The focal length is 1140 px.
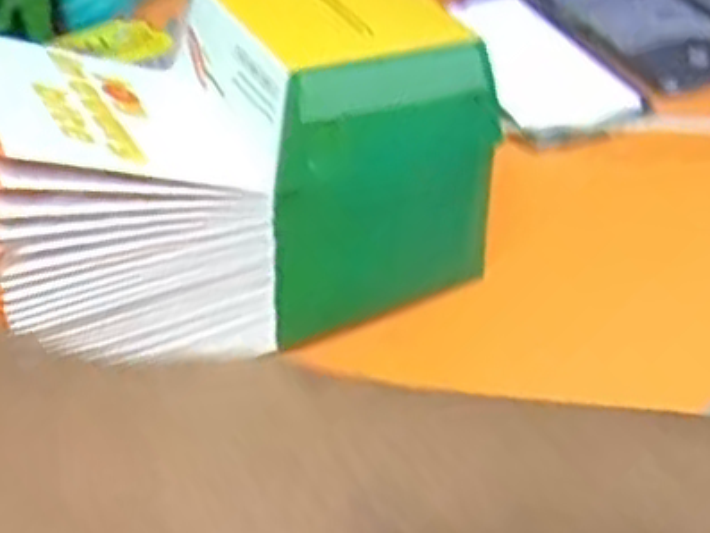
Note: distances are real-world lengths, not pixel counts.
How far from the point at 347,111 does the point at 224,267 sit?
81 mm

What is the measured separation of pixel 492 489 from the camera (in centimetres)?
21.3

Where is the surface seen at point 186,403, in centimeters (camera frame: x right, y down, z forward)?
(-2.9, 2.4, 19.5)

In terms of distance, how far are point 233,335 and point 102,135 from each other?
0.11 metres

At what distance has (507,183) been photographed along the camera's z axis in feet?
2.09

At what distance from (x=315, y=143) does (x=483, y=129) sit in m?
0.08

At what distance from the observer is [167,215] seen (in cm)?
43.2

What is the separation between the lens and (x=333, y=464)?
0.20 metres

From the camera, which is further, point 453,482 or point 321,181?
point 321,181

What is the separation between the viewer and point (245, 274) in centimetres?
46.6

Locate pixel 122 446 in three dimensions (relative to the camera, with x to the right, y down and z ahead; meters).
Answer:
(-0.037, 0.029, 0.182)

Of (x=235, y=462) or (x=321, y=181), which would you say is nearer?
(x=235, y=462)

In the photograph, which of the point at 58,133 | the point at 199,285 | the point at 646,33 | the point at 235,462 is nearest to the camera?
the point at 235,462

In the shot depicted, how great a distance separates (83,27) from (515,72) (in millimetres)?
278

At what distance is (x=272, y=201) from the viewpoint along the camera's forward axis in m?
0.45

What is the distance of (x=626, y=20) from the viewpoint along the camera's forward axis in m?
0.70

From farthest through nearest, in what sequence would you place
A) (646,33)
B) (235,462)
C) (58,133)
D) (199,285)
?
(646,33)
(199,285)
(58,133)
(235,462)

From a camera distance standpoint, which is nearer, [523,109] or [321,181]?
[321,181]

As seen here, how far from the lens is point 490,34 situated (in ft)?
2.42

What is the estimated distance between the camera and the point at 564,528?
0.22m

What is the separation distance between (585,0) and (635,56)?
0.223 feet

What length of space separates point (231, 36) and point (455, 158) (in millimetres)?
105

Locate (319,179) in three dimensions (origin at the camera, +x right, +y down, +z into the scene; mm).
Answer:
(-14, -34, 446)
